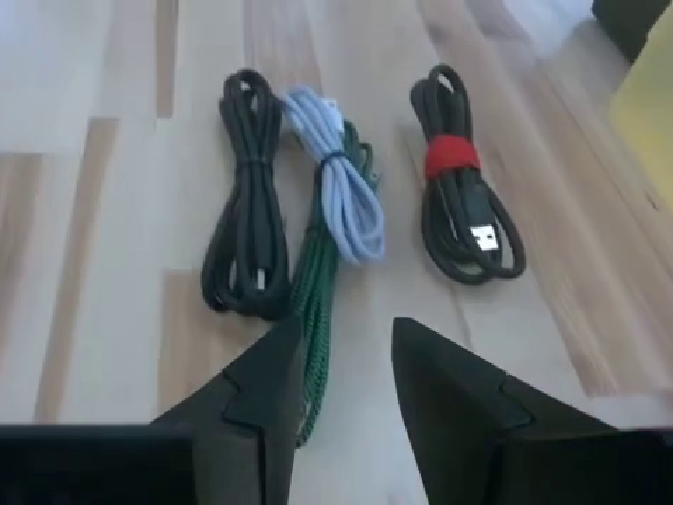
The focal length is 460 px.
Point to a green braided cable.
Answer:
[316, 316]

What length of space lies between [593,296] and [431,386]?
0.185m

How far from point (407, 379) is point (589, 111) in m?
0.297

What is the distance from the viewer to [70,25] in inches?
11.07

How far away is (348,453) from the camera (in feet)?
0.565

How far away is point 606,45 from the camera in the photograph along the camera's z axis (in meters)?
0.368

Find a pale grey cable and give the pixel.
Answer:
[338, 190]

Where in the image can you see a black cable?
(251, 190)

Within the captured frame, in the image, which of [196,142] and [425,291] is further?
[196,142]

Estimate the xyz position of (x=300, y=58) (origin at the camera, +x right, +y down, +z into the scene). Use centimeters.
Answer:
(-2.4, -12.8, 30.0)

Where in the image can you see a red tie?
[450,155]

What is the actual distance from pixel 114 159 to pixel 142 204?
0.034m

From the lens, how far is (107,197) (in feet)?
0.709

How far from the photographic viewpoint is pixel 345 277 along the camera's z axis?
0.704ft

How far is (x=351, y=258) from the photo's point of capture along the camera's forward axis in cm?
19.2

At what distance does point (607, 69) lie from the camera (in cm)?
35.0

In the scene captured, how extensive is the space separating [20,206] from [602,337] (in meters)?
0.281

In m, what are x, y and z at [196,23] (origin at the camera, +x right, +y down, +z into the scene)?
(-0.095, -0.156, 0.303)

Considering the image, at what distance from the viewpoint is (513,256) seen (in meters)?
0.220

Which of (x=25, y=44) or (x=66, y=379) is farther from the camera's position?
(x=25, y=44)

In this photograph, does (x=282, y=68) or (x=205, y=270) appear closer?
(x=205, y=270)
